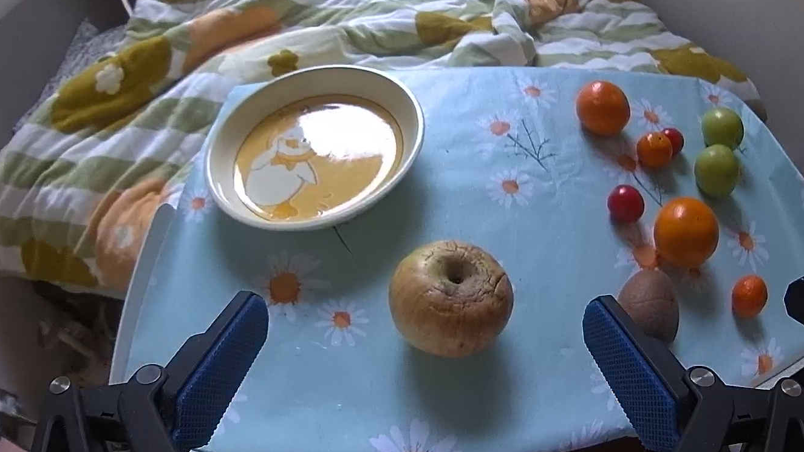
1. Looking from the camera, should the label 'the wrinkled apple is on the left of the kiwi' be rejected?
no
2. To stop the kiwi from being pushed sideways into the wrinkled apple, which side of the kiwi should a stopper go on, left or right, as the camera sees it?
left
